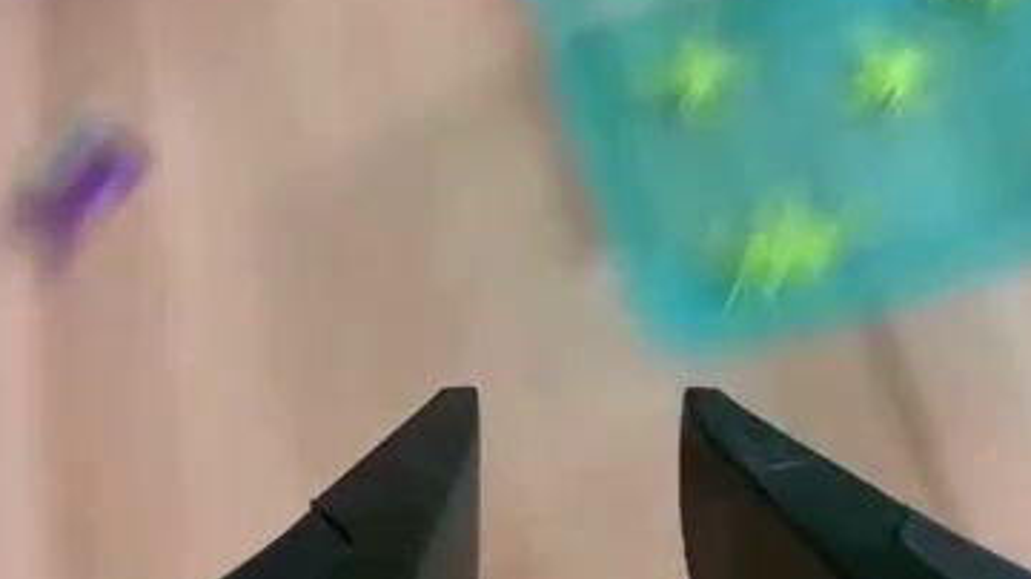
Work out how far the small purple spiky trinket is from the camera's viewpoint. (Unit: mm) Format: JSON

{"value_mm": 271}

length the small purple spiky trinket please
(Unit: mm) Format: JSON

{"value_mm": 40}

